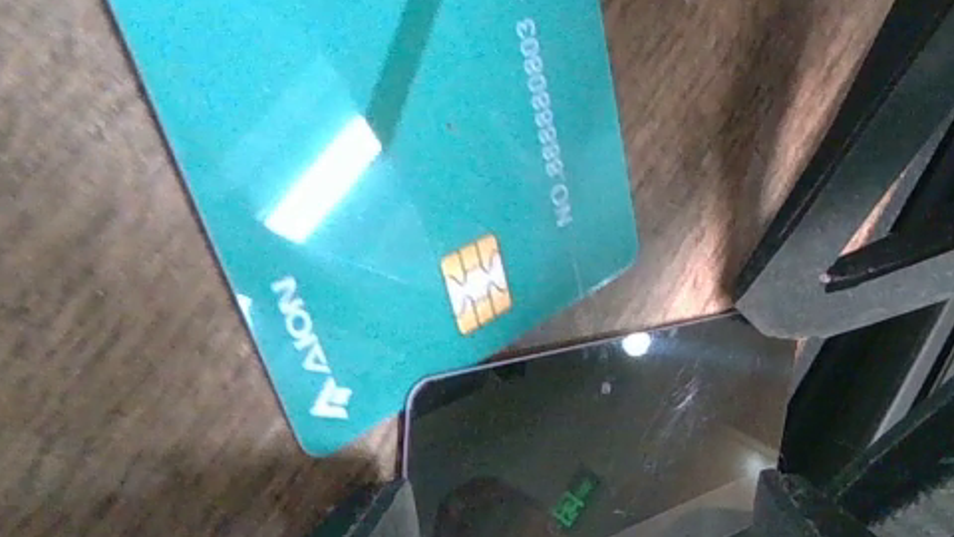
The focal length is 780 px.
In standard pixel coordinates, does the teal card at column 354, row 38 have a larger x-coordinate than the glossy black card at column 575, row 452?
no
Making a collage where they overlap and the real depth order is kept, which of the glossy black card at column 575, row 452 or the teal card at column 354, row 38 goes in front?
the teal card
To crop the teal card at column 354, row 38 out of this picture while leaving the glossy black card at column 575, row 452 in, which edge, left or right, should the crop come from?
left
